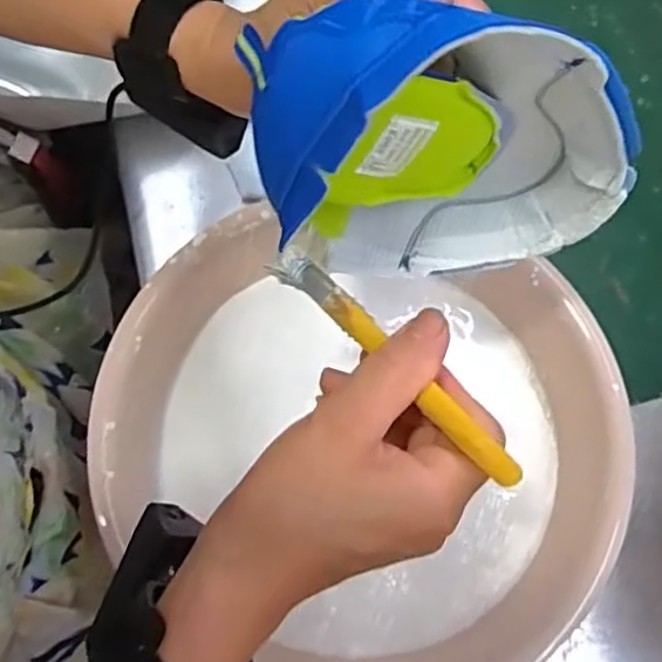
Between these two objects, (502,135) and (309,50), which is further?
(502,135)

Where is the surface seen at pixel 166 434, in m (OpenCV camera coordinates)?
(-0.107, 0.067, 0.458)

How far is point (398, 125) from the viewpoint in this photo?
0.283 m

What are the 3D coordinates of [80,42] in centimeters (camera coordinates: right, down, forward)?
(-13.2, -15.2, 37.1)

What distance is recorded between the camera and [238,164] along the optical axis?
595 millimetres

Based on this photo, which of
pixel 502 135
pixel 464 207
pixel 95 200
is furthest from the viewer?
pixel 95 200

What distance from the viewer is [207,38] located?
0.334 metres

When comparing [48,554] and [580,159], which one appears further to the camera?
[48,554]

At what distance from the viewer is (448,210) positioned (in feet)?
1.185

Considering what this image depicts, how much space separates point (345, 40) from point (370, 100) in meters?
0.027

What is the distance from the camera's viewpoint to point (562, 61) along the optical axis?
0.884 feet

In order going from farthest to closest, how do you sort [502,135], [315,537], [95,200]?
[95,200], [502,135], [315,537]

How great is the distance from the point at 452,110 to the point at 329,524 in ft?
0.560

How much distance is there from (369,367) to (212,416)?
9.03 inches

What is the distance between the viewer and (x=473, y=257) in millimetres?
368

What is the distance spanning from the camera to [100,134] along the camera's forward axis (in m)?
0.646

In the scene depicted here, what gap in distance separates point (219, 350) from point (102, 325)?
175 mm

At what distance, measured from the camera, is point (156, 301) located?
1.415 ft

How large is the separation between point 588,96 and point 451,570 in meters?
0.292

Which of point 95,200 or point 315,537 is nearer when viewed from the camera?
point 315,537

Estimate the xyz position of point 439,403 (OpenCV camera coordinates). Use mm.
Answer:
(41, 27, 264)

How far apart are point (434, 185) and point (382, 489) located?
15.5 centimetres

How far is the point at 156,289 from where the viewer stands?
43.1cm
